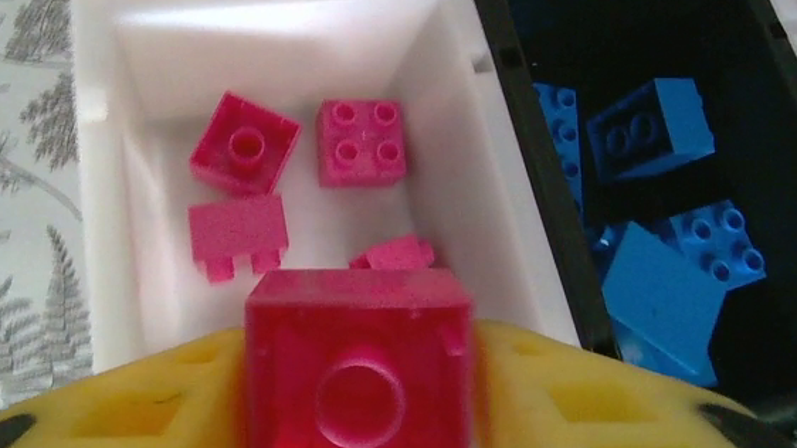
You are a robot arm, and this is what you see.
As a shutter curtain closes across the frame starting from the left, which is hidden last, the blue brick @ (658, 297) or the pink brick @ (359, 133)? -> The blue brick
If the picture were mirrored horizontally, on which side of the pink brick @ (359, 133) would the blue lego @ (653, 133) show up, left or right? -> Left
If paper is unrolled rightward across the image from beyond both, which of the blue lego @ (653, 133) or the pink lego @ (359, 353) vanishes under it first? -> The pink lego
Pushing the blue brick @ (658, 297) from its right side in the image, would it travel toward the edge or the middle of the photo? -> The middle
